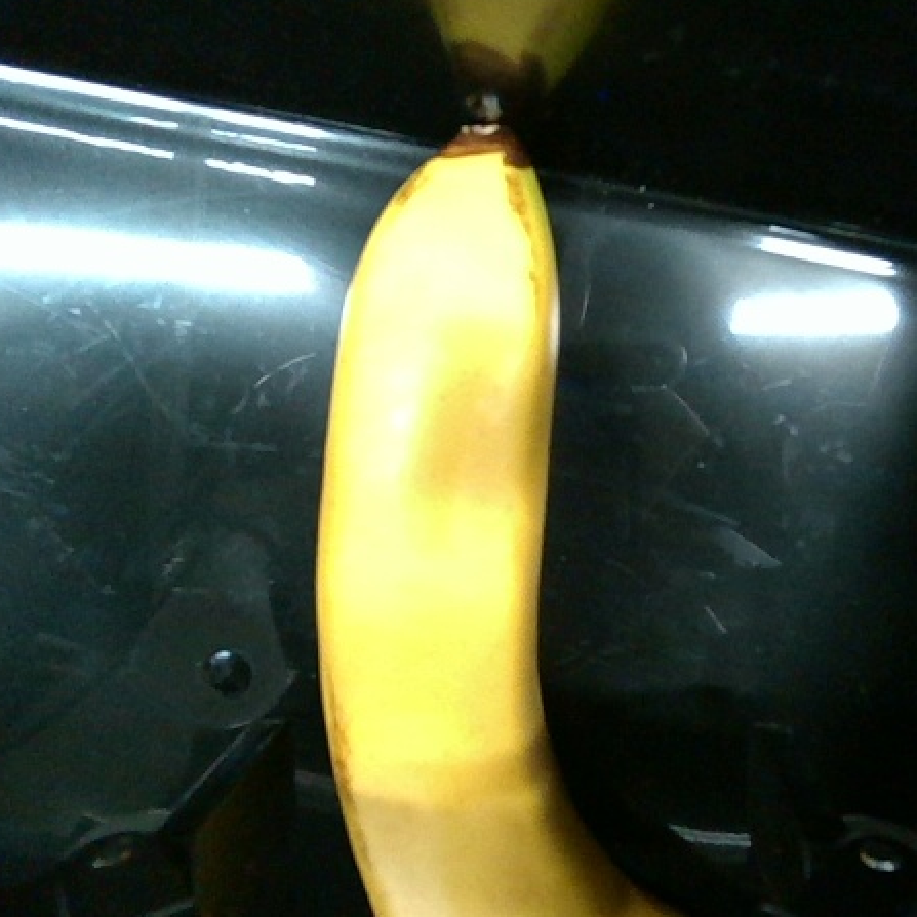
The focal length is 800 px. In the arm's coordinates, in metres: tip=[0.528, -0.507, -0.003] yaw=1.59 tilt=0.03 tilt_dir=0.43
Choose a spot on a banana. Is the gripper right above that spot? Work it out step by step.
Banana: at (479, 860)
Going straight down, the gripper lands at: (520, 770)
Error right in the picture ~ -0.004 m
Error up in the picture ~ 0.005 m (measured parallel to the ground, though from here the point appears below the landing spot)
Picture right, in the arm's axes = (cos(yaw), sin(yaw)) = (cos(1.59), sin(1.59)) = (-0.019, 1.000)
Picture up, in the arm's axes = (-sin(yaw), cos(yaw)) = (-1.000, -0.019)
Move = error right * picture right + error up * picture up = -0.004 * (-0.019, 1.000) + 0.005 * (-1.000, -0.019) = (-0.005, -0.004) m
New position = tip + move = (0.528, -0.507) + (-0.005, -0.004) = (0.523, -0.511) m
Distance to move = sqrt((-0.005)**2 + (-0.004)**2) = 0.006 m
Lined up (within 0.02 m)? 0.006 < 0.02, so yes
